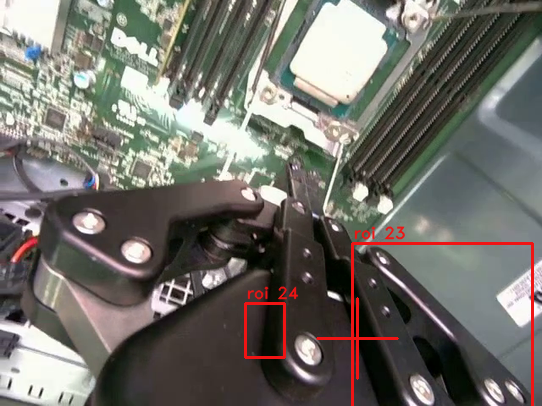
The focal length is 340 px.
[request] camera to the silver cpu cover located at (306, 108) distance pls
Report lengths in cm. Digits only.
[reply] 20
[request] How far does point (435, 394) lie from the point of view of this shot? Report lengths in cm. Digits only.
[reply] 7
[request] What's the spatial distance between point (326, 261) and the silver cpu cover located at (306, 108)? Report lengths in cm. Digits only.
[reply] 11
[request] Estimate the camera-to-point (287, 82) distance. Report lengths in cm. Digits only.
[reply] 19
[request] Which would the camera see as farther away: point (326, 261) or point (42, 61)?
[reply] point (42, 61)
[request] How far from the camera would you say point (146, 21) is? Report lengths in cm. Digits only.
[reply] 18
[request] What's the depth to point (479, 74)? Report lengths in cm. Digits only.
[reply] 19
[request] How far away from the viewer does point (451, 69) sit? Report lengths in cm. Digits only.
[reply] 19
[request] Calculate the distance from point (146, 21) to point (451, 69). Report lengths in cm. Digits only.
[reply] 17
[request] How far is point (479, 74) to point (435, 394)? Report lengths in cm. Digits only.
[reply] 19
